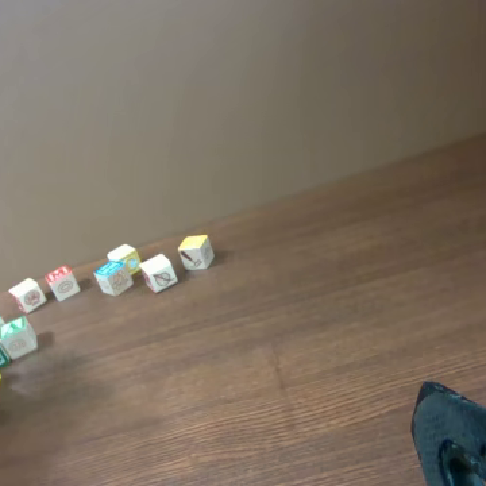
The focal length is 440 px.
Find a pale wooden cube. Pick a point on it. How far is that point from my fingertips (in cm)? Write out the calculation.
Where the fingertips would meet: pixel (200, 403), depth ≈ 9.5 cm
Pale wooden cube: pixel (159, 276), depth ≈ 50.6 cm
Ahead = object depth - fingertip depth = 50.6 - 9.5 = 41.1 cm
Right of the fingertips ≈ -4.8 cm
Down from the fingertips ≈ 0.4 cm
Distance = √(ahead² + right² + down²) = √(41.1² + (-4.8)² + 0.4²) = 41.4 cm
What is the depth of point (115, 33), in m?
0.52
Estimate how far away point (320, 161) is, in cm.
61.8
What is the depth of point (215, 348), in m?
0.39
